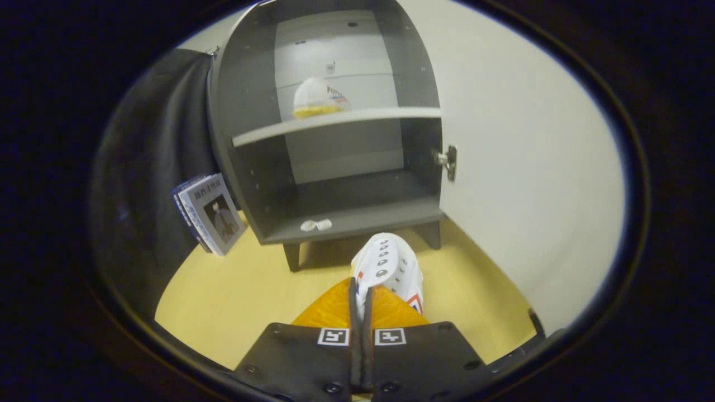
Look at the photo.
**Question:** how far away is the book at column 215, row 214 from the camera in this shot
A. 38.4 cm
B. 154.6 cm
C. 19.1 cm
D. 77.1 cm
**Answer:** A.

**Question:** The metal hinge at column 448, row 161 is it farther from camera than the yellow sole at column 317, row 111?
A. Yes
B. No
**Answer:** A.

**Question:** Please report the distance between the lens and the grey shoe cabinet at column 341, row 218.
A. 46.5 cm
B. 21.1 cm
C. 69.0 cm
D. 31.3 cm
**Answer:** D.

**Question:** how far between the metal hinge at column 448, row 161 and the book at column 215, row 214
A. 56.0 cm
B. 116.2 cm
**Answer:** A.

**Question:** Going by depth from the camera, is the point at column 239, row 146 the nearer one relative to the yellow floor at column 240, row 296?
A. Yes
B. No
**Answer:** A.

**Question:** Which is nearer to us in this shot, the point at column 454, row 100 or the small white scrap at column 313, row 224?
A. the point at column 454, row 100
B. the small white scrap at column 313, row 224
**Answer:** A.

